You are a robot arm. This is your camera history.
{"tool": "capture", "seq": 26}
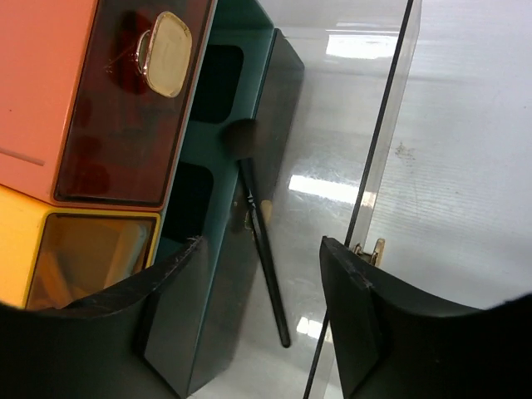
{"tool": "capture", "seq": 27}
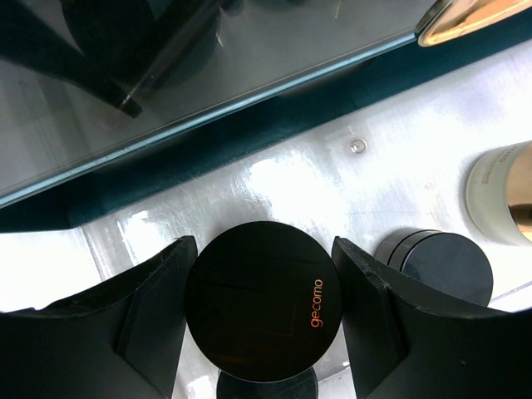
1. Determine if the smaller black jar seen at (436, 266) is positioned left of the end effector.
nope
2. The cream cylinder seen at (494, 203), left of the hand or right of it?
right
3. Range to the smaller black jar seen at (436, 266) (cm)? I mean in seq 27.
approx. 14.7 cm
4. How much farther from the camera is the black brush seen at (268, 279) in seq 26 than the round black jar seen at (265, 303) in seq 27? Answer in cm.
23.0 cm
